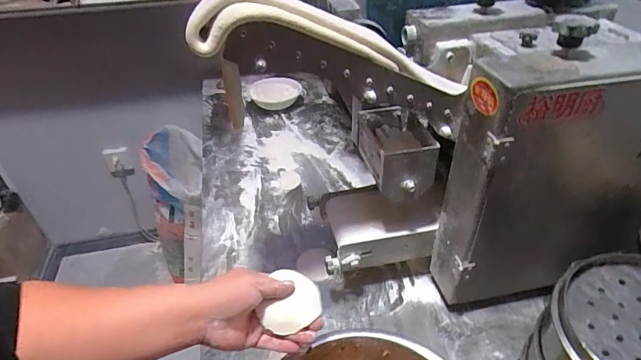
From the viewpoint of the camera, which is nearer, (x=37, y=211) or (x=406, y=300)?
(x=406, y=300)

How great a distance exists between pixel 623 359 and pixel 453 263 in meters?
0.266

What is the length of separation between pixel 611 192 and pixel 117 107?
1.471 meters

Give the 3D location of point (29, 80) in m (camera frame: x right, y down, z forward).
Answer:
(-0.924, -0.318, 1.297)

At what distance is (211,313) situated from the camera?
1.393ft

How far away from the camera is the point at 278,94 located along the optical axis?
1.203m

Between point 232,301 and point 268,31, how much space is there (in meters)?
0.299

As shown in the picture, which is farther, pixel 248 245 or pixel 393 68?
pixel 248 245

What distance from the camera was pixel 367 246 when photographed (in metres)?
0.671

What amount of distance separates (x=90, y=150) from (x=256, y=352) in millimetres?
1288

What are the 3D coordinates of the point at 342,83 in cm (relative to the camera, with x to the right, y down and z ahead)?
(6.5, -28.6, 121.0)

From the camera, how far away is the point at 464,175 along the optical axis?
0.567m

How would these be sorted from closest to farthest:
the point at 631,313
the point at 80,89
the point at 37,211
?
the point at 631,313, the point at 80,89, the point at 37,211

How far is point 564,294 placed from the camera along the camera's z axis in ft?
1.434

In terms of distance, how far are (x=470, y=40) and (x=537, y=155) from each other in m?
0.224

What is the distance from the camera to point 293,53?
0.512 metres

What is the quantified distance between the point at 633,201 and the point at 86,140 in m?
1.668

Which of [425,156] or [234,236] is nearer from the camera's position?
[425,156]

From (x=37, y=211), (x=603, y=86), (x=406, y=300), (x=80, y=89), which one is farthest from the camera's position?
(x=37, y=211)

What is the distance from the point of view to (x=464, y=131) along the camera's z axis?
550mm

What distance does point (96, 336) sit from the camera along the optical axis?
379 millimetres

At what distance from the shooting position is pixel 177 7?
1.092 meters

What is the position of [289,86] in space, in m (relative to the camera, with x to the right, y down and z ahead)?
(-0.092, -0.283, 1.234)
